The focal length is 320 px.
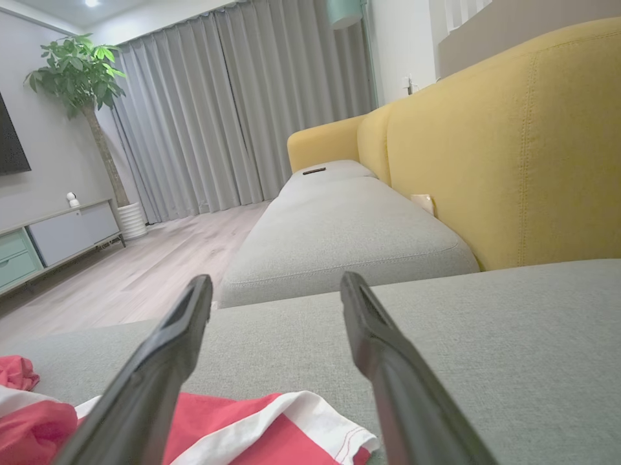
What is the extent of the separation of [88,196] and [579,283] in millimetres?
3747

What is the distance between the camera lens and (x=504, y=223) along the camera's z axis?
0.616m

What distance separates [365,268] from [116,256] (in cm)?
274.5

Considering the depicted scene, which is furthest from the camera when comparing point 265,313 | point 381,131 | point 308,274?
point 381,131

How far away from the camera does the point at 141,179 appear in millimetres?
3915

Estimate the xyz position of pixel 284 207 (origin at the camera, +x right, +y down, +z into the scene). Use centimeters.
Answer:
(-9.8, -9.3, 120.7)

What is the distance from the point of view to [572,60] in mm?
513

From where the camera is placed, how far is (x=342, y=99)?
12.094 feet

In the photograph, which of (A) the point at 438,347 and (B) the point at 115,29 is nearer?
(A) the point at 438,347

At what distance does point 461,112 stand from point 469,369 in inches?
24.25

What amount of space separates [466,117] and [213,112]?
11.572 feet

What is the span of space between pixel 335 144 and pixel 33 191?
8.588 feet

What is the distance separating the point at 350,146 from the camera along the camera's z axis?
9.400 feet

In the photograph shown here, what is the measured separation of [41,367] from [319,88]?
3.744 meters

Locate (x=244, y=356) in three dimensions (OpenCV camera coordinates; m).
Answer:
(-0.072, 0.137, 0.336)

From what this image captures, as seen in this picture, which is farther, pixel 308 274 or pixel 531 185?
pixel 308 274

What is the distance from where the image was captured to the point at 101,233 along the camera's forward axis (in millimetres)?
2693

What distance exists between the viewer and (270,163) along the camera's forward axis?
3.867m

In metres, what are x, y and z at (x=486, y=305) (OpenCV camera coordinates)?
(0.194, 0.082, 0.368)

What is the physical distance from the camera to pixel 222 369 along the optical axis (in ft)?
1.046

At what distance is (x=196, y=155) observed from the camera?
3830mm

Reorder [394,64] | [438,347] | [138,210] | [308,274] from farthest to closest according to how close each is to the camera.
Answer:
[138,210] → [394,64] → [308,274] → [438,347]
